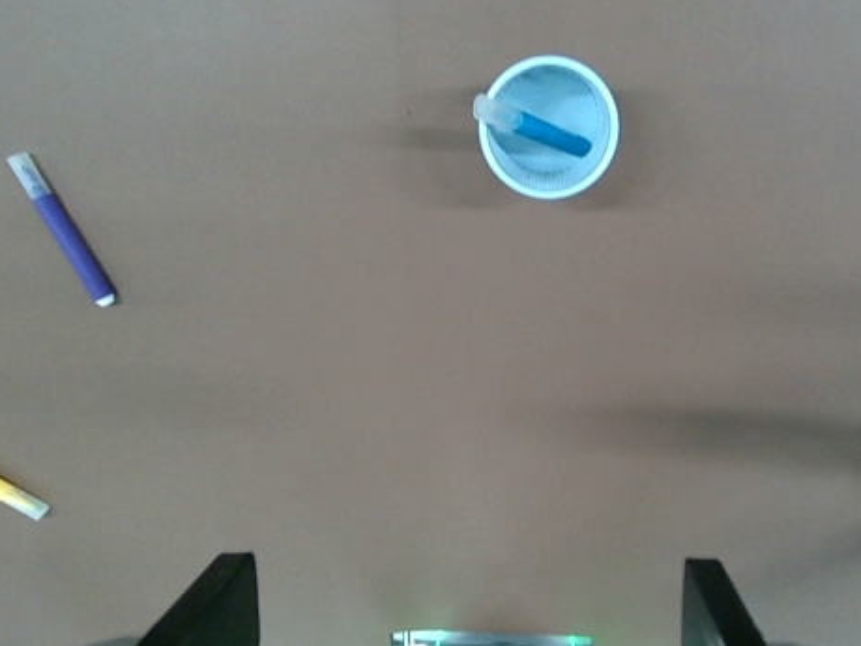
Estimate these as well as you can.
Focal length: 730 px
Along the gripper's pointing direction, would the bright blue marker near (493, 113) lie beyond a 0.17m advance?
yes
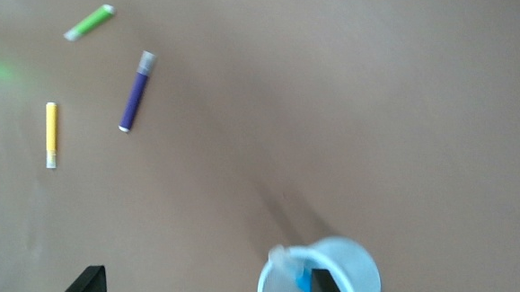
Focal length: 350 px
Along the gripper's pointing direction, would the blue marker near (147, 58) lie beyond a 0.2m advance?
yes
